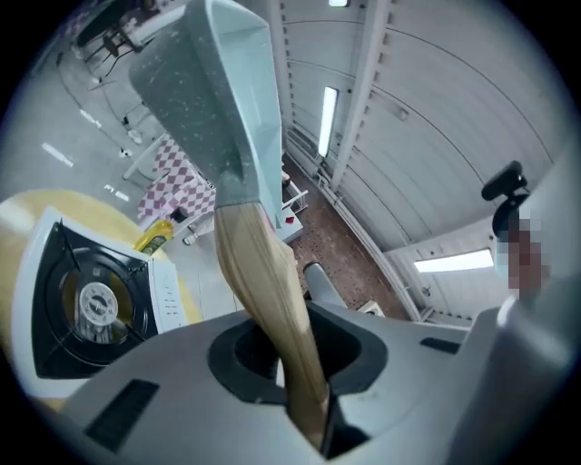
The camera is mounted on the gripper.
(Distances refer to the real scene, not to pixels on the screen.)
[INFO] pixel <334, 272>–pixel <375, 183> distance: 185 cm
[INFO] farther target (pixel <201, 295>, pixel <333, 236>): pixel <333, 236>
[INFO] viewer distance to pixel <350, 222>: 266 cm
